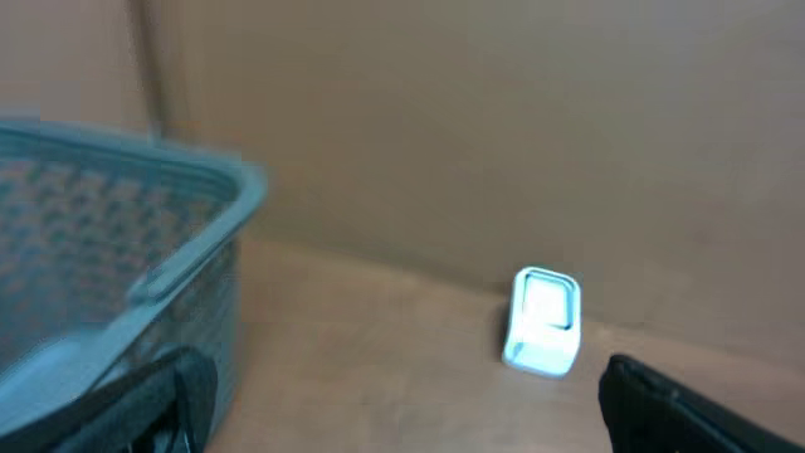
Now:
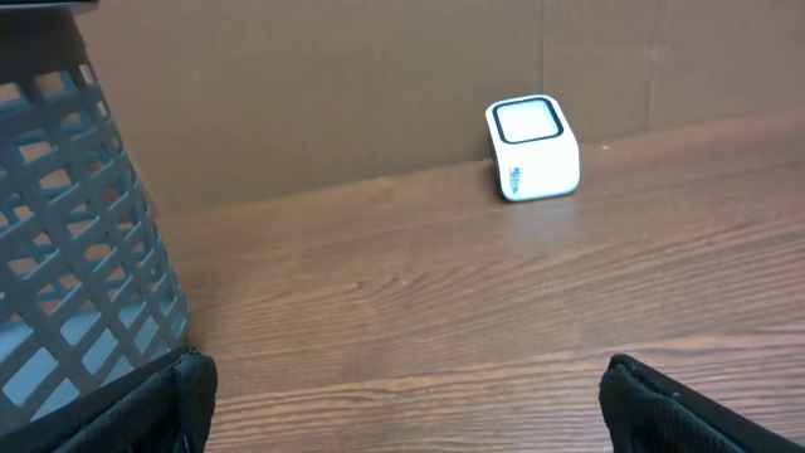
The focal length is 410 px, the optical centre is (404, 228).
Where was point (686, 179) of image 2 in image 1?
hidden
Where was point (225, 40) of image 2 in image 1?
[330, 120]
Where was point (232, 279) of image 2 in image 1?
[263, 338]
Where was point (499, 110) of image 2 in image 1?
[530, 279]
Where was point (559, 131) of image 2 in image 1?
[568, 325]
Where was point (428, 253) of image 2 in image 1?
[425, 389]
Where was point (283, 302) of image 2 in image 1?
[299, 387]
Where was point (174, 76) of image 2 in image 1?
[275, 126]
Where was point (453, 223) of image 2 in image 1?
[454, 363]
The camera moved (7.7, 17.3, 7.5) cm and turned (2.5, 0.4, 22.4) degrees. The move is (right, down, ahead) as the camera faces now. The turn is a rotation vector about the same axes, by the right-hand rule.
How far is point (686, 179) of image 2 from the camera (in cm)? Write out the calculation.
In image 1: hidden, so can't triangulate
Depth by eye ≈ 45.6 cm
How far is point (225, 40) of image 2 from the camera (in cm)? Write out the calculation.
In image 1: (330, 120)
Lens distortion: small
Without the rotation = (330, 120) rotated by (-2.5, -0.4, -22.4) degrees = (296, 175)
Shift in y = 175 - 40 = 135 px
Pixels from centre = 175 - 228 = -53 px
Depth = (focal length × move down - pixels from centre × move ahead) / shift = (410 × 17.3 - (-53) × 7.5) / 135 = (7093 - (-397.5)) / 135 = 7490.5 / 135 = 55.5 cm
